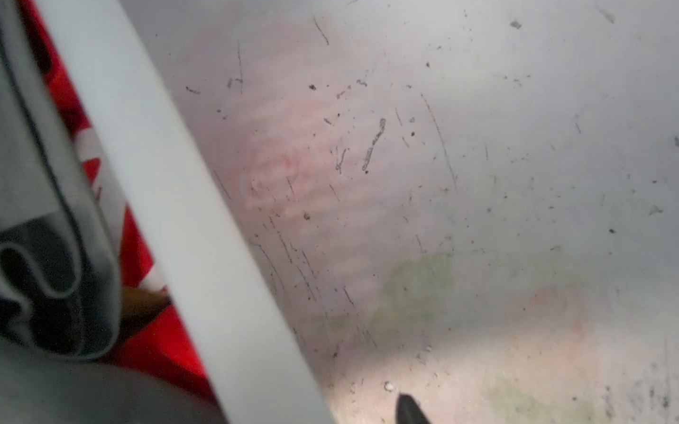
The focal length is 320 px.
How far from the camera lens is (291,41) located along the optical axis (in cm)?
18.6

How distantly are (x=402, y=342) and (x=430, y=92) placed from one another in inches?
4.74

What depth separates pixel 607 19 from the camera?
0.170 meters

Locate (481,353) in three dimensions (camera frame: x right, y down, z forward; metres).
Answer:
(0.067, 0.063, 0.150)

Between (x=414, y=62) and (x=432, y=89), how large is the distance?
1.8 cm

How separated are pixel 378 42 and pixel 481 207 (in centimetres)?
9.9

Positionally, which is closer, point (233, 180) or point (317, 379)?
point (317, 379)

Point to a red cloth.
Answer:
[162, 342]

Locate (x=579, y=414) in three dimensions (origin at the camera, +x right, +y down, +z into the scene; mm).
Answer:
(108, 85, 143)

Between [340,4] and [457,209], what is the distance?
0.125 m

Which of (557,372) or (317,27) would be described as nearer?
(557,372)

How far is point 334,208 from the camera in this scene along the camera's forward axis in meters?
0.168

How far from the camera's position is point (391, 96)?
17.5 centimetres

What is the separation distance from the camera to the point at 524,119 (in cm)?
16.6

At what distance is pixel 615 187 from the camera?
0.157 meters

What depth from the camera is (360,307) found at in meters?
0.158

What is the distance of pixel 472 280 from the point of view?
6.13 inches
